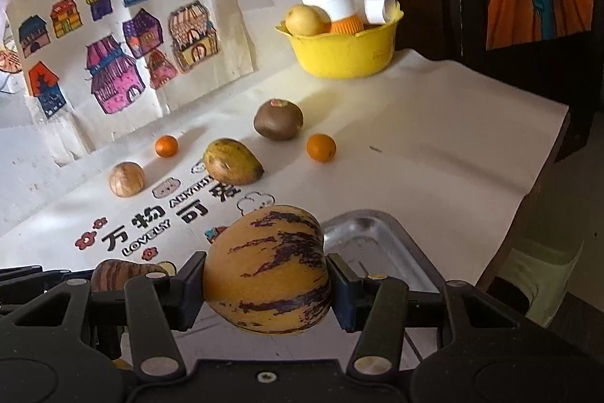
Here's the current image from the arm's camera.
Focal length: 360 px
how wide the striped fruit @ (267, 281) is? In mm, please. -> 41
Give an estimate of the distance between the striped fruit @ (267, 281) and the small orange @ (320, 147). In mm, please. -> 319
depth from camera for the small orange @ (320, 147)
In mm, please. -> 414
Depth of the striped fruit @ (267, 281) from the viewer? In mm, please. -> 108
